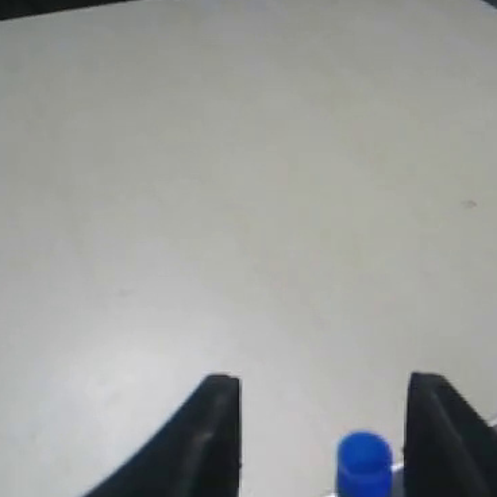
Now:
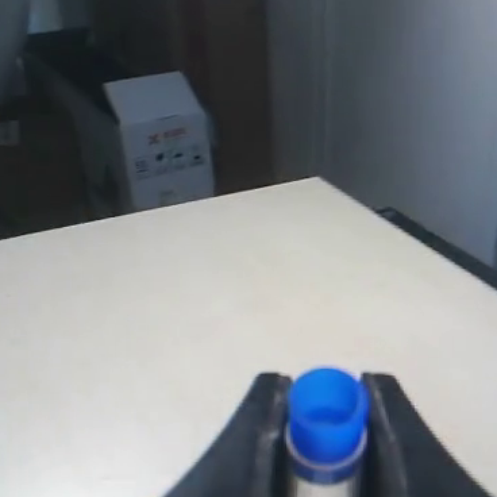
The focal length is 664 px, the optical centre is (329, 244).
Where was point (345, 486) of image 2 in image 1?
moved
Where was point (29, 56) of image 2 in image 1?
out of view
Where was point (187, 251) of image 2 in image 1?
[249, 36]
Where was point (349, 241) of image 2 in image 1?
[451, 30]
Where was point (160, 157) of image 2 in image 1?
out of view
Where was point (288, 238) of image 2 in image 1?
[374, 25]
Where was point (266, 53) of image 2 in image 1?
out of view
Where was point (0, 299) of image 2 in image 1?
[27, 79]
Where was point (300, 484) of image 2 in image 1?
moved
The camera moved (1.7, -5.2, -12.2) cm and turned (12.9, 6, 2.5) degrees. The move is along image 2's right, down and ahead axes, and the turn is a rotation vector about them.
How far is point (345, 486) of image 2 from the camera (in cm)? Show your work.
In image 1: it moved, so can't triangulate
Depth ≈ 11.0 cm
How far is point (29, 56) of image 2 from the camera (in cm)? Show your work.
In image 1: out of view, so can't triangulate
Depth ≈ 197.9 cm
